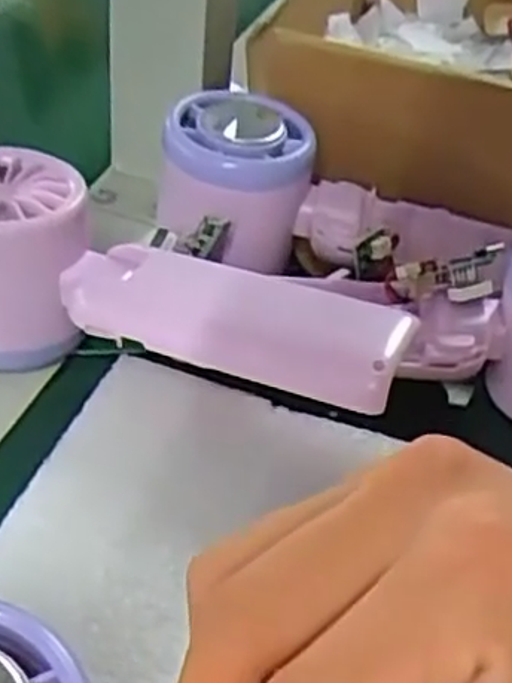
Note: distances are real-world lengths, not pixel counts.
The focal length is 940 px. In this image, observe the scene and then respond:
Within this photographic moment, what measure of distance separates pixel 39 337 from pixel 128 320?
3.9cm

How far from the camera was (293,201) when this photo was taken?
0.349m

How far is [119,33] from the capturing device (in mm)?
407

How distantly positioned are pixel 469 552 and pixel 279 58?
0.271 metres

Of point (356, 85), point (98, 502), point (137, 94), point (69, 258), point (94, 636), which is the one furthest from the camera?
point (137, 94)

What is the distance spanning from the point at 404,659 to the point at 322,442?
5.94 inches

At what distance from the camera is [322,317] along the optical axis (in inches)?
11.38

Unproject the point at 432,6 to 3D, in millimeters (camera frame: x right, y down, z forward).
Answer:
(92, -173, 527)

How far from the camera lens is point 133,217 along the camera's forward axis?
40.0 cm

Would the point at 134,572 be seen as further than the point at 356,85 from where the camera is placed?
No

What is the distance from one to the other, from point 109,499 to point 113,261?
8.3 centimetres

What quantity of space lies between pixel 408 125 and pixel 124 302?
0.144 m

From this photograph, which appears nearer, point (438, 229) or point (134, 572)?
point (134, 572)

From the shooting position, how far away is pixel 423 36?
1.610 feet

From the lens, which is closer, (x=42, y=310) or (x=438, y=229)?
(x=42, y=310)

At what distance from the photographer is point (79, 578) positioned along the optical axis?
0.815ft

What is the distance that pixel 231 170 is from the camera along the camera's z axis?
0.337 m

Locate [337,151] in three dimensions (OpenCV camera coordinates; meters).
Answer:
(0.032, -0.074, 0.390)

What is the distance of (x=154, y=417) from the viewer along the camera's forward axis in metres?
0.297

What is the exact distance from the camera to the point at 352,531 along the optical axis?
6.35 inches

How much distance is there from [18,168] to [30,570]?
14.3 cm

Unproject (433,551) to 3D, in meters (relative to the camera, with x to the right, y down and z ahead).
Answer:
(0.028, 0.033, 0.146)

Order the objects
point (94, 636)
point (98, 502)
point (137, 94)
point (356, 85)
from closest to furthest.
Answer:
1. point (94, 636)
2. point (98, 502)
3. point (356, 85)
4. point (137, 94)
